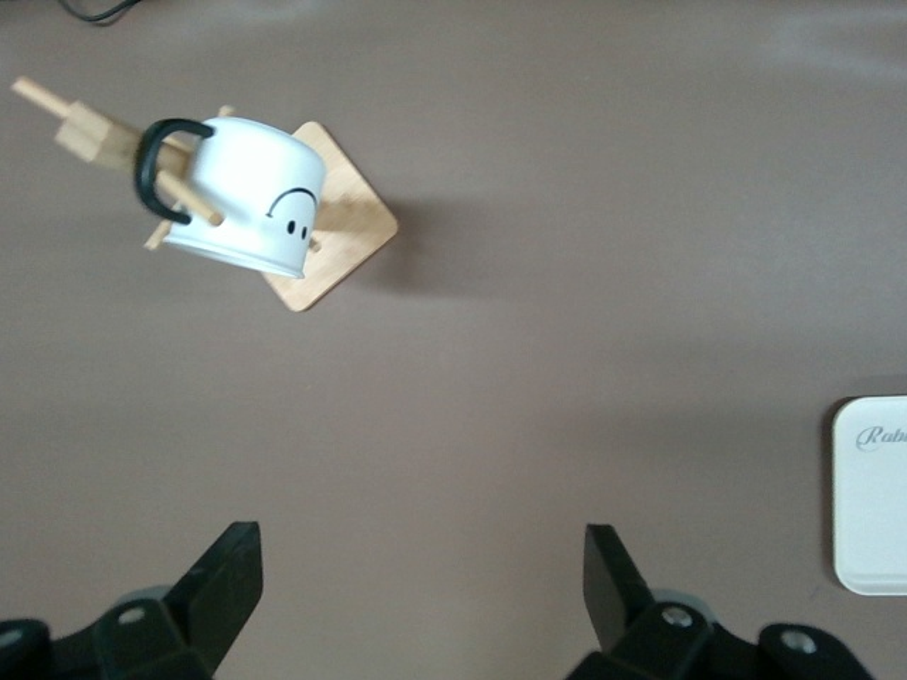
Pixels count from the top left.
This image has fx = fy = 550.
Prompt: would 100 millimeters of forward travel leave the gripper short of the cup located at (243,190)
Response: yes

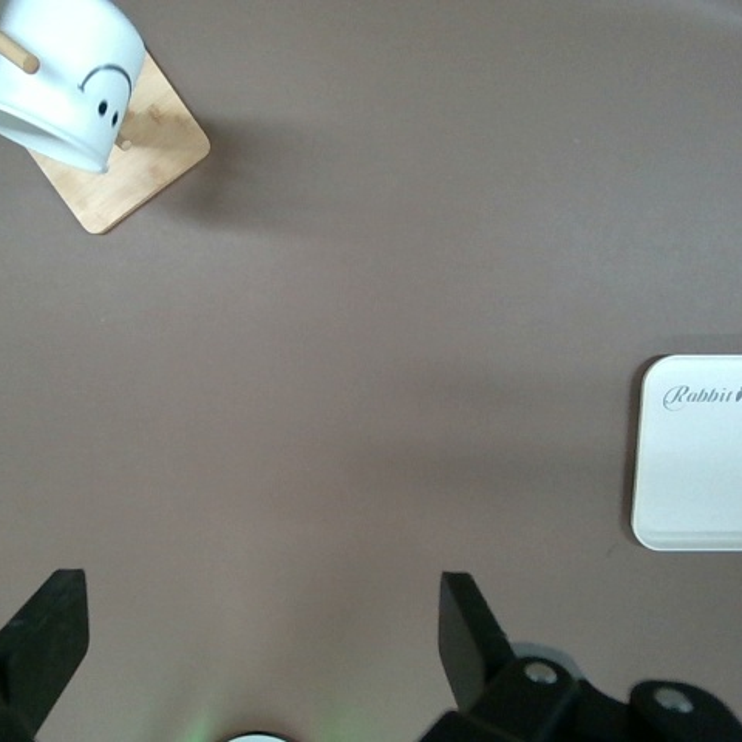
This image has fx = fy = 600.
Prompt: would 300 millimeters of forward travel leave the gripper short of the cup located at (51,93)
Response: no

